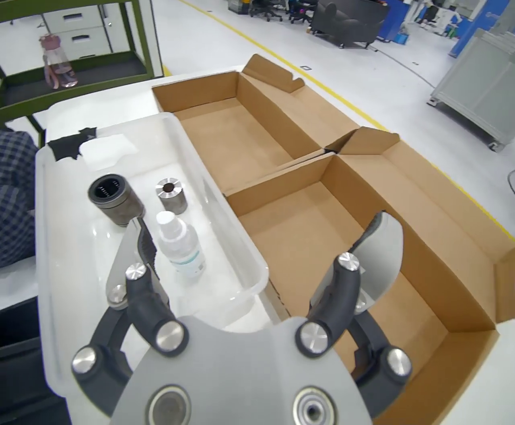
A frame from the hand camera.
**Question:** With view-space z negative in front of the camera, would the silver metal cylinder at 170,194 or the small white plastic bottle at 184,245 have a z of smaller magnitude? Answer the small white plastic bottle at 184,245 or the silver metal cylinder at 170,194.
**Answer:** The small white plastic bottle

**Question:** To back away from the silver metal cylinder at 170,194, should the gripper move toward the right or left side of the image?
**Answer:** Right

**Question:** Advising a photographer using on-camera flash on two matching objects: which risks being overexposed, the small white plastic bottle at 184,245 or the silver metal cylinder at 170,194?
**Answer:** The small white plastic bottle

